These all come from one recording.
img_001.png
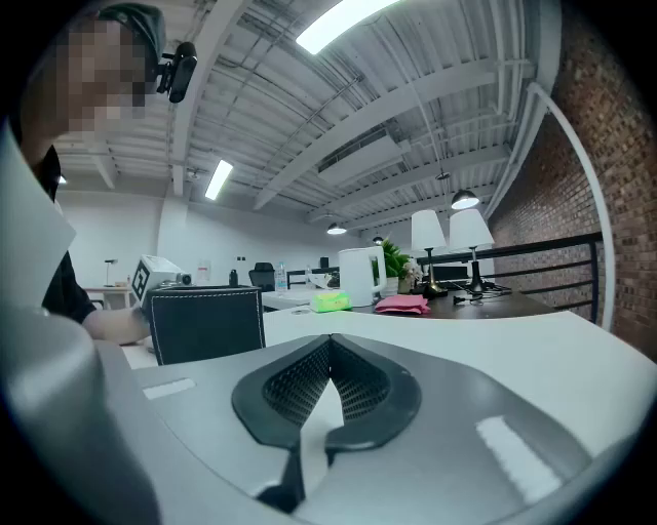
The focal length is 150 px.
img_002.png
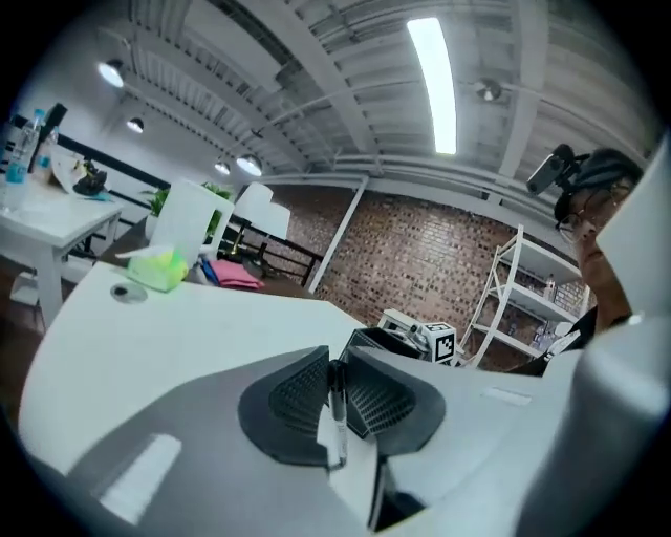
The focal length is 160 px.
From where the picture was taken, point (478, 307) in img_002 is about 1.45 m away.
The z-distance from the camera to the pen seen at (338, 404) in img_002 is 0.10 m.
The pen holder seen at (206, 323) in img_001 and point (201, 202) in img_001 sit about 3.99 m from each other.
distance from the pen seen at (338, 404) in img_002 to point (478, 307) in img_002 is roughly 2.18 m
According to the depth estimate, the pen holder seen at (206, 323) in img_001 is 0.15 m from the camera.
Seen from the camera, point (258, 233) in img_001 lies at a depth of 3.65 m.
